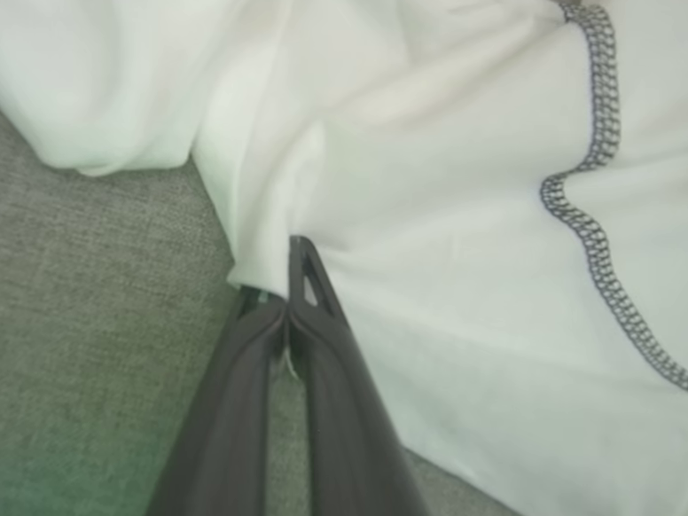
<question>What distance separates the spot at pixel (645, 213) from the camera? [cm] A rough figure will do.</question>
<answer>19 cm.</answer>
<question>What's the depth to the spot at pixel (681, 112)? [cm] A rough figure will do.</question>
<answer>20 cm.</answer>
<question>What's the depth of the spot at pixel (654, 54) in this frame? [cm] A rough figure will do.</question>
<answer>19 cm.</answer>
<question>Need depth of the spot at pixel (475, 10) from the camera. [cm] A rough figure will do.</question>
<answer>17 cm.</answer>
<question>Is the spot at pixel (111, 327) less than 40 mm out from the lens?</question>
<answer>No.</answer>
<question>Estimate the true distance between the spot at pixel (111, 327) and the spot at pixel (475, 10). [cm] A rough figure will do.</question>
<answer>17 cm.</answer>
